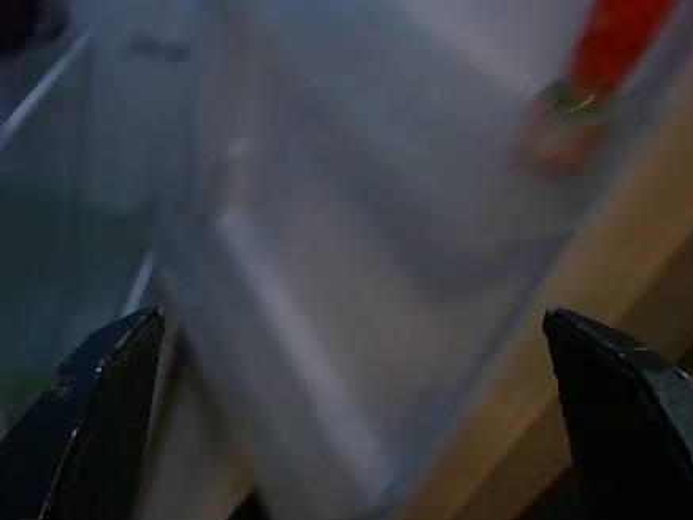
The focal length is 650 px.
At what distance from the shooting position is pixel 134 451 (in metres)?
0.09

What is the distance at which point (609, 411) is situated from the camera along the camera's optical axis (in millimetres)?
90

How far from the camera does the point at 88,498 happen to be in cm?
7.4

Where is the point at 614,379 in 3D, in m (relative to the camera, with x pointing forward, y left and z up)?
(0.090, -0.036, -0.016)

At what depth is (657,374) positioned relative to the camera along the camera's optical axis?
8.6 cm

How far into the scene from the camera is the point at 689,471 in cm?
7.3

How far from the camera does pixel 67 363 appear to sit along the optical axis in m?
0.09

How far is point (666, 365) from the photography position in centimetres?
8.8

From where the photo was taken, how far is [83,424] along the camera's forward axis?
75 millimetres

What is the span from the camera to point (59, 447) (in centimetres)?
7.1

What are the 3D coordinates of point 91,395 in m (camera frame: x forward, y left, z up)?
(0.079, 0.032, -0.017)
